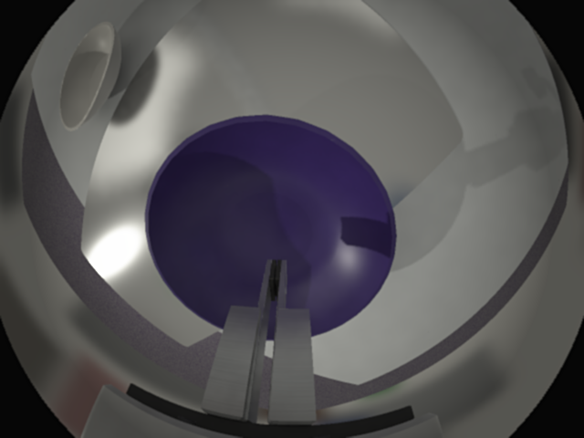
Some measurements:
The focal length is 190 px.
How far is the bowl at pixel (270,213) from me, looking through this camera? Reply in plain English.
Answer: Estimated at 14 centimeters.
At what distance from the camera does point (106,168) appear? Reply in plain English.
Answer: It's 12 centimeters away.
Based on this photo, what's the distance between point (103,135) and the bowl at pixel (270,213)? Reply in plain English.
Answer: 19 centimeters or so.
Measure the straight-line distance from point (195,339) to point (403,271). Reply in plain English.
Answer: Approximately 29 centimeters.
